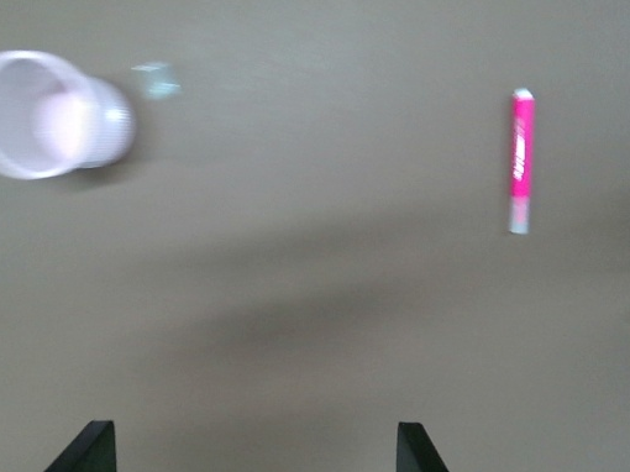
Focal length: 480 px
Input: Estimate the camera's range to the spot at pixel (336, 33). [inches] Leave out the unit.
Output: 17.0
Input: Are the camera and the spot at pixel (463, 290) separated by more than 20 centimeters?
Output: Yes
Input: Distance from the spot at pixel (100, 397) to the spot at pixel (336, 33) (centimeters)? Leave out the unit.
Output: 42.6
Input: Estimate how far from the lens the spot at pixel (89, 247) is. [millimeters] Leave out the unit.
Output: 449
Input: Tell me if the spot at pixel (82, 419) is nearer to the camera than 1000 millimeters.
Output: Yes
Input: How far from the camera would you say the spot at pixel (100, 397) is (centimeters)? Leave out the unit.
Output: 48.0
